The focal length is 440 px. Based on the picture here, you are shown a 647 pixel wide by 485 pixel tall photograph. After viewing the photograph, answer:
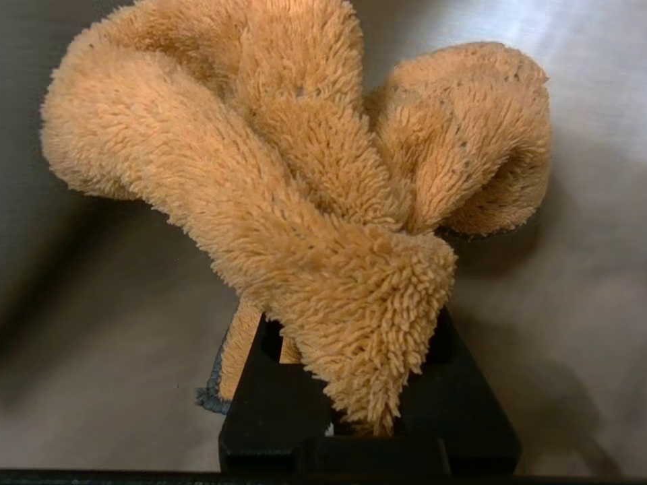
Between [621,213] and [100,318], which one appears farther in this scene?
[100,318]

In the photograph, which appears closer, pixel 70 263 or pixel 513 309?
pixel 513 309

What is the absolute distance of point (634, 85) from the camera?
124mm

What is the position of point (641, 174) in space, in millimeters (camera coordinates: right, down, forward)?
(90, -19, 124)

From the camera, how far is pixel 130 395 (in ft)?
0.73

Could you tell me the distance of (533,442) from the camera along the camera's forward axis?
0.470ft

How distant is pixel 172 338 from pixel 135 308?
2.6cm

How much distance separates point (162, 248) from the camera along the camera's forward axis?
19.9cm

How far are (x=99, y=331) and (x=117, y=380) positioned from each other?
28mm

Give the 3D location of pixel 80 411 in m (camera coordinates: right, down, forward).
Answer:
(-0.138, 0.096, 0.239)

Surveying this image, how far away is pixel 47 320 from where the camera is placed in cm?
23.8

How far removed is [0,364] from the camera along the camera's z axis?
26.1cm

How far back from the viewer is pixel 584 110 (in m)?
0.13

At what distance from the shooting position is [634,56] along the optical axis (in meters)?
0.12

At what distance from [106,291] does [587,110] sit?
0.22 metres

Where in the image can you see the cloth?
(294, 188)

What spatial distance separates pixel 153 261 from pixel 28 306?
0.326ft
